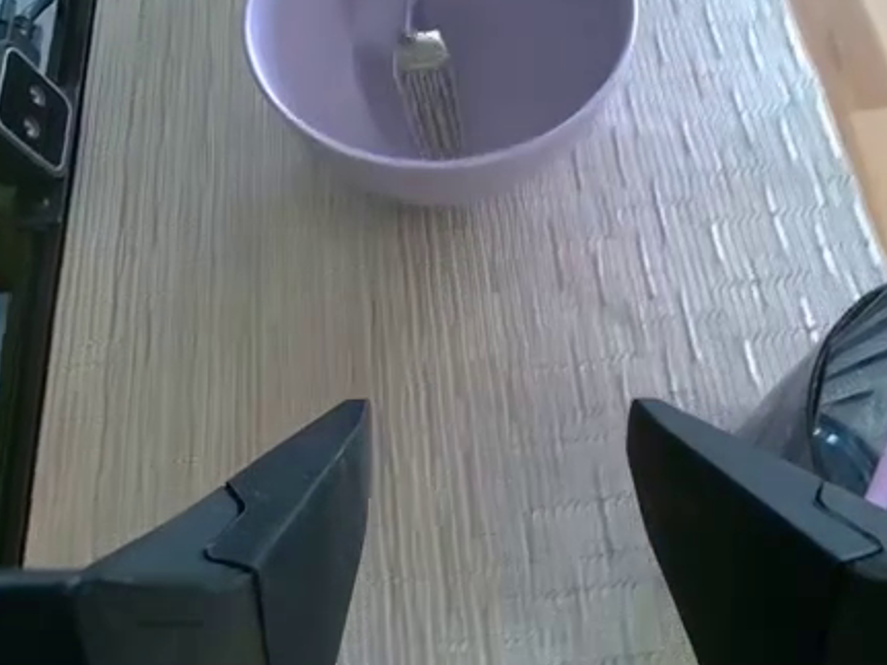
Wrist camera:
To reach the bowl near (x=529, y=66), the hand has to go right.
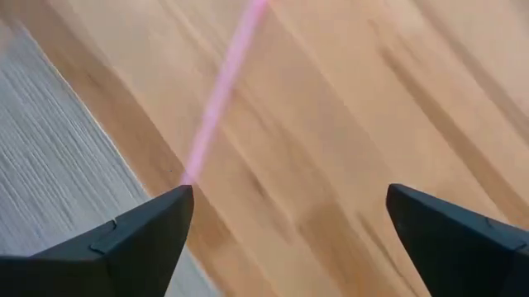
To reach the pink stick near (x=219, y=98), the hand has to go left.
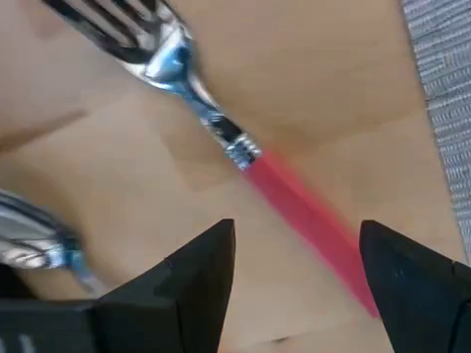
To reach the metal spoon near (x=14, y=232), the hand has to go left.
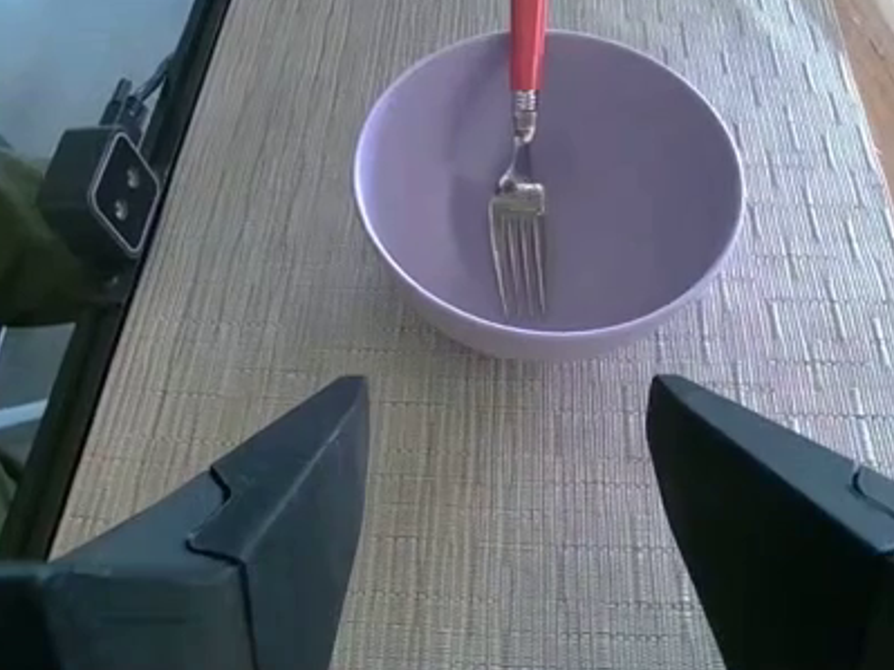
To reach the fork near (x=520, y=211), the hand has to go right.
